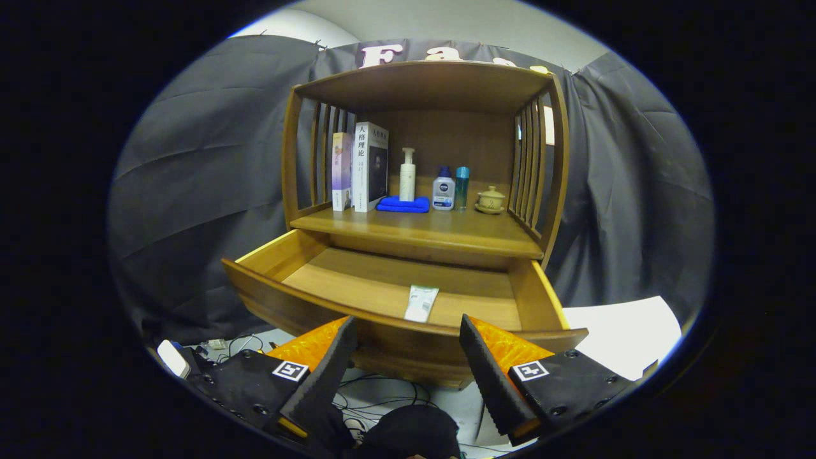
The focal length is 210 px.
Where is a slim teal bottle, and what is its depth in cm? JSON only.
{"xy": [463, 173], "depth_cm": 53.0}
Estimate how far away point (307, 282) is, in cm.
38.7
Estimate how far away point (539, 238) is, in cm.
33.8
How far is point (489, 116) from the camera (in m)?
0.53
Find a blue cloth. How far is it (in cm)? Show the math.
Position in the image: (417, 206)
Edge pixels: (379, 203), (429, 204)
Apparent size = sqrt((429 - 379)^2 + (204 - 203)^2) = 50 px
Real size ≈ 13.3 cm
Distance = focal length * real size / apparent size = 210 * 13.3 / 50 = 55.9 cm
